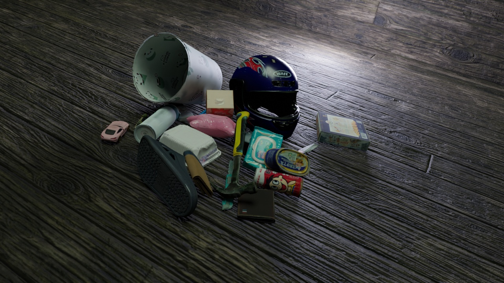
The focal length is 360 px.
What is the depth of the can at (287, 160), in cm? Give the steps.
Edge pixels: (264, 156), (310, 166)
Physical size across the view ≈ 13.2 cm
Apparent size = sqrt((310 - 264)^2 + (166 - 156)^2) = 47 px
Distance from the camera = focal length * physical size / apparent size = 360 * 13.2 / 47 = 101.1 cm
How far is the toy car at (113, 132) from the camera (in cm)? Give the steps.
Edge pixels: (123, 121), (106, 140)
Physical size across the view ≈ 7.9 cm
Apparent size = sqrt((123 - 106)^2 + (140 - 121)^2) = 25 px
Distance from the camera = focal length * physical size / apparent size = 360 * 7.9 / 25 = 113.8 cm
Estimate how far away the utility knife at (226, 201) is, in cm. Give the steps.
Edge pixels: (229, 161), (229, 209)
Physical size across the view ≈ 13.1 cm
Apparent size = 209 - 161 = 48 px
Distance from the camera = focal length * physical size / apparent size = 360 * 13.1 / 48 = 98.2 cm
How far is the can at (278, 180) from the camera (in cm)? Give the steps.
Edge pixels: (254, 176), (302, 188)
Physical size across the view ≈ 13.5 cm
Apparent size = sqrt((302 - 254)^2 + (188 - 176)^2) = 49 px
Distance from the camera = focal length * physical size / apparent size = 360 * 13.5 / 49 = 99.2 cm
